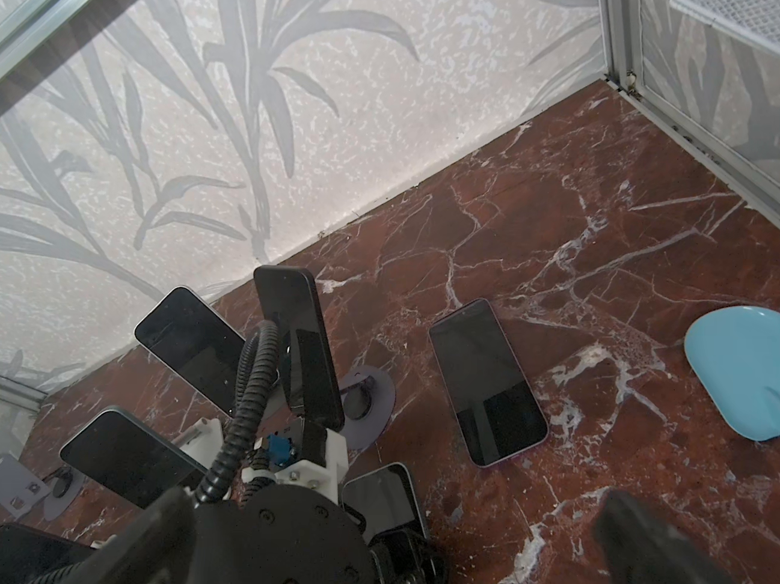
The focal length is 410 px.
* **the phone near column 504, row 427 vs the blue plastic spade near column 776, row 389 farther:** The phone.
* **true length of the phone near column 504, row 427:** 14.1 cm.
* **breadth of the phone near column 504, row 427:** 7.0 cm.
